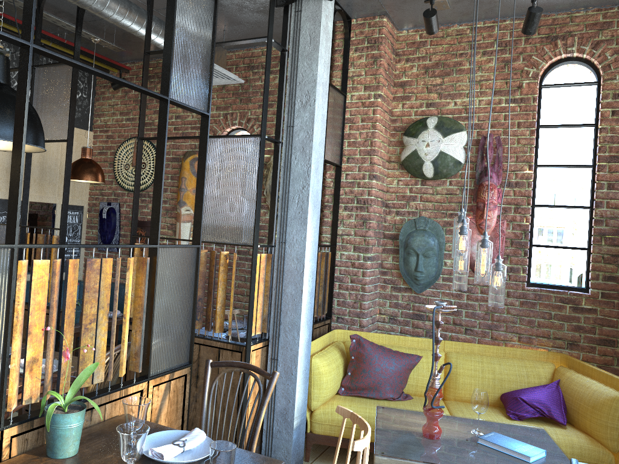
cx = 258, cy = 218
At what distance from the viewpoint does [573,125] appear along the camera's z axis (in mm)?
4036

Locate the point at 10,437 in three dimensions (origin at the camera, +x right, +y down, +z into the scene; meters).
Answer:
(-0.82, 0.73, 1.76)

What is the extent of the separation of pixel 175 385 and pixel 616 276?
321 centimetres

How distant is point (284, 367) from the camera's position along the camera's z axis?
332cm

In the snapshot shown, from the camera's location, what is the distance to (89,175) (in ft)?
15.8

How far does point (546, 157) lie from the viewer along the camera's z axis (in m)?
4.14

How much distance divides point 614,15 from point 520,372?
2.67 metres

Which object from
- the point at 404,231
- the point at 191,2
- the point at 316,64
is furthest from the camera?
the point at 404,231

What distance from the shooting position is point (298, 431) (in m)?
3.34

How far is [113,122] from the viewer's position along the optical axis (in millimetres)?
6150

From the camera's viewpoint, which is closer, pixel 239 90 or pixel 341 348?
pixel 341 348

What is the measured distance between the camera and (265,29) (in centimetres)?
482

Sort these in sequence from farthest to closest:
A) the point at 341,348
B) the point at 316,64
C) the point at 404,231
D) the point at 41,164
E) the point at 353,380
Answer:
the point at 41,164
the point at 404,231
the point at 341,348
the point at 353,380
the point at 316,64

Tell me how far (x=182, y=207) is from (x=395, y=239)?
2.18 m

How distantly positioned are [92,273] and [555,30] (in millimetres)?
3878

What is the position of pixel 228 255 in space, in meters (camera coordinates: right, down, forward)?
(-0.19, 0.23, 3.30)

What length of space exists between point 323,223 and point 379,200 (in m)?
0.50

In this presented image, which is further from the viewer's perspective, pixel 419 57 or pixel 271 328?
pixel 419 57

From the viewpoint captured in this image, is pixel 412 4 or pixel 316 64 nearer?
pixel 316 64

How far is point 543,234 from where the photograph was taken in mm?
4129

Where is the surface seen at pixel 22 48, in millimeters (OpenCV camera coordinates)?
(-787, -565, 1766)

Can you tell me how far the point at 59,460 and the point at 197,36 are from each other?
1.90 metres

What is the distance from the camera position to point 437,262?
4.31 metres
